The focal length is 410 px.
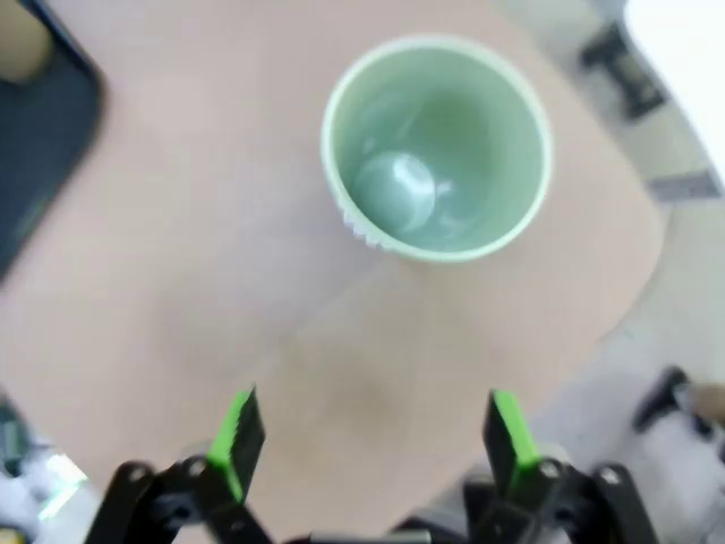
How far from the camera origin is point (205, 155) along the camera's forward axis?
29.1cm

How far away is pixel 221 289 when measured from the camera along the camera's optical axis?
0.996 feet

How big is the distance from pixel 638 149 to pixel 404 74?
1.413 metres

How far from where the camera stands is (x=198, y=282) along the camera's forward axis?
0.991ft

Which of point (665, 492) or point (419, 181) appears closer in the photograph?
point (419, 181)

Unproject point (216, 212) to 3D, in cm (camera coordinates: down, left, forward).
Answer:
(-5.7, 11.3, 29.7)

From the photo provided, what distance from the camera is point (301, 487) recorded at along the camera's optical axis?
1.078 feet

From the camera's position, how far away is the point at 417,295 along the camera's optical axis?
0.312 metres

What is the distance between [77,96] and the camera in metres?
0.274

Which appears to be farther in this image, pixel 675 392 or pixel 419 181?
pixel 675 392

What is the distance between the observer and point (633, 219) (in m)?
0.315

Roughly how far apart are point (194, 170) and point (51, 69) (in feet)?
0.677

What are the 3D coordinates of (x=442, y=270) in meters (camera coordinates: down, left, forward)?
(-0.013, -0.059, 0.311)

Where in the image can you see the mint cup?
(436, 149)

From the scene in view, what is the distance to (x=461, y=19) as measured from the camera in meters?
0.289

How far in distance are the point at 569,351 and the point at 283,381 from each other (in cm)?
24.4

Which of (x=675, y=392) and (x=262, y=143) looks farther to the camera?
(x=675, y=392)

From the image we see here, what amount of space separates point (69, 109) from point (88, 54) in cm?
5.6
